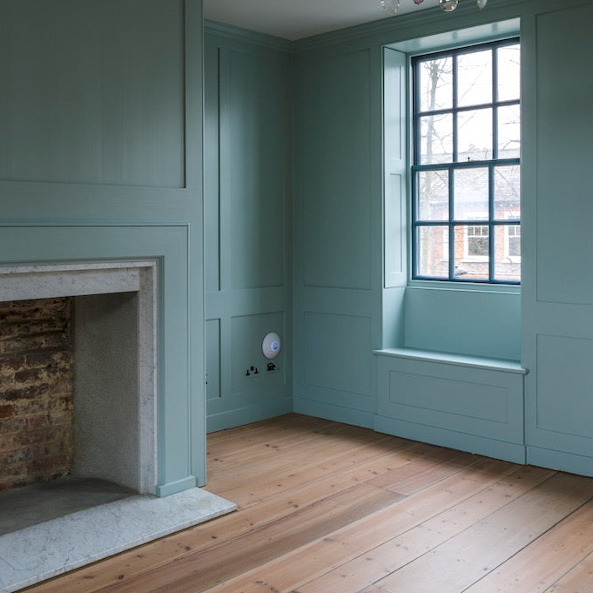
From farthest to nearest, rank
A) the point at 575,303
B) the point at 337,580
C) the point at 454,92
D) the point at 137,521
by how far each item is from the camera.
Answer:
the point at 454,92
the point at 575,303
the point at 137,521
the point at 337,580

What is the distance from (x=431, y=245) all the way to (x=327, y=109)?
4.14ft

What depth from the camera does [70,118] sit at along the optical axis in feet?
11.4

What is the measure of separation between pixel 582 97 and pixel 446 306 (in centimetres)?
165

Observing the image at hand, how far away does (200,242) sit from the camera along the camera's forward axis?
161 inches

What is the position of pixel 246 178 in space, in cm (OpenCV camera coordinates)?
(-36, -85, 535)

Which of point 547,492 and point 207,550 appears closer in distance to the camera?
point 207,550

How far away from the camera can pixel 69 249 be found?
349 cm

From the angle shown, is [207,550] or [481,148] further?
[481,148]

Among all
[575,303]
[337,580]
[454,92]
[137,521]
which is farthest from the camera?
[454,92]

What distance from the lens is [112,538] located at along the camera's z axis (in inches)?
134

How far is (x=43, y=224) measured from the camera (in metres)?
3.38

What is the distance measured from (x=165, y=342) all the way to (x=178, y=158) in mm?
987

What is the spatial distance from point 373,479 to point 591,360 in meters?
1.42

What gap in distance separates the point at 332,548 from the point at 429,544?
45cm

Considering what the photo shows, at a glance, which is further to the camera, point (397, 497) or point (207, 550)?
point (397, 497)

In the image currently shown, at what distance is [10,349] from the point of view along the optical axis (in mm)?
3910

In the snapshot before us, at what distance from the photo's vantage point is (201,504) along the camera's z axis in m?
3.83

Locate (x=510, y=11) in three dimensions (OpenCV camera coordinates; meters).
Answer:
(1.30, -1.72, 4.44)

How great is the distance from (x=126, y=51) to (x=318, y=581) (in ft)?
8.69

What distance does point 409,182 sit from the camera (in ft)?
17.6

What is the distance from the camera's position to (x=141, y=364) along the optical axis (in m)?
3.91

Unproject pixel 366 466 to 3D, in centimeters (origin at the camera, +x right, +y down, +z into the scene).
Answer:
(42, 103, 451)
